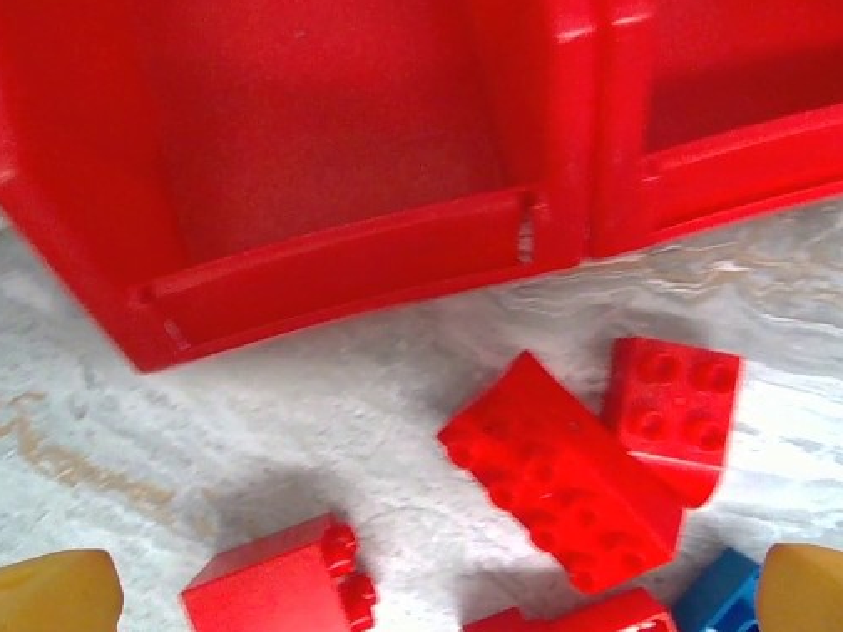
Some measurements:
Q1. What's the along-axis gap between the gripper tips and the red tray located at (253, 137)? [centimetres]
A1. 13.4

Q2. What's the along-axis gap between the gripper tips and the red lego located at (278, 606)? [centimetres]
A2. 5.1

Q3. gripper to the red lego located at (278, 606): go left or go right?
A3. left

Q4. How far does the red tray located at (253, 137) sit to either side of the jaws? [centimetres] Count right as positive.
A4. -5.5

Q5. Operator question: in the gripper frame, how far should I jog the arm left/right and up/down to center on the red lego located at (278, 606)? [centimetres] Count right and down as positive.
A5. [-3.9, 6.1]

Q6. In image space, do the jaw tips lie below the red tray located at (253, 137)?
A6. yes

